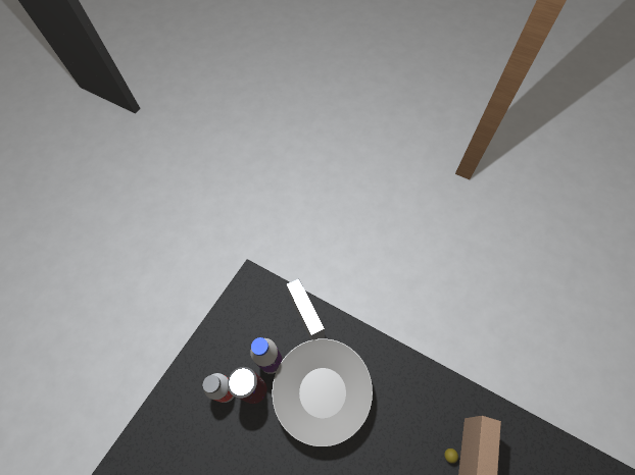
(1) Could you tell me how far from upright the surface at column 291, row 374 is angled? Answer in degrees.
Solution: 43
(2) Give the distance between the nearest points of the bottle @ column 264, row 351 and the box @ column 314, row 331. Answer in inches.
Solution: 2.8
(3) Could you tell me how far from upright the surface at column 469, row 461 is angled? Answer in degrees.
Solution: 0
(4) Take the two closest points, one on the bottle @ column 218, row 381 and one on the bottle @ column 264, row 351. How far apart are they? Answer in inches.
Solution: 2.4
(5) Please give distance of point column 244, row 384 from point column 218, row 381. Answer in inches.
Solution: 2.2
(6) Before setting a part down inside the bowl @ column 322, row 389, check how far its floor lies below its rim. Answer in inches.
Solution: 2.1
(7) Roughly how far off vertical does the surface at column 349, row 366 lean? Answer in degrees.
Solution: 42
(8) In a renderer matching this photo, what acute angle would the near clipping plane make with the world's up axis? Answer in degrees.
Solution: 63
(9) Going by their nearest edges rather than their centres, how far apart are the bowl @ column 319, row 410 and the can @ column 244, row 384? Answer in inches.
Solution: 0.7
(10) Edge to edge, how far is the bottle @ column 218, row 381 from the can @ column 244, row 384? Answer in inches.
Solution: 0.4
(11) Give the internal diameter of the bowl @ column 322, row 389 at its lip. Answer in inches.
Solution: 7.6
